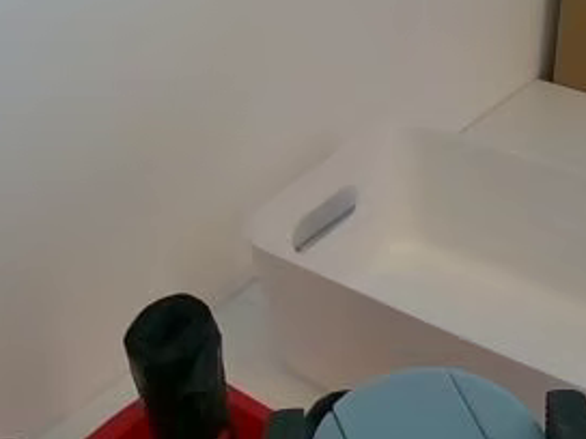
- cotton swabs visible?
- No.
